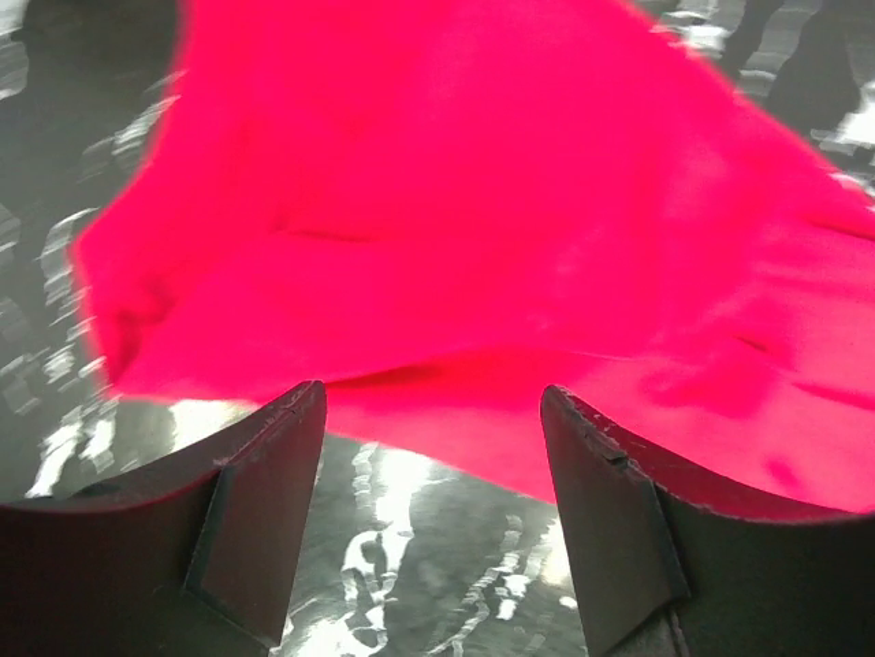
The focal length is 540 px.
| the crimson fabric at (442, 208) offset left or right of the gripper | right: 2 millimeters |
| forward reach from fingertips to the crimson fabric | 105 millimeters |
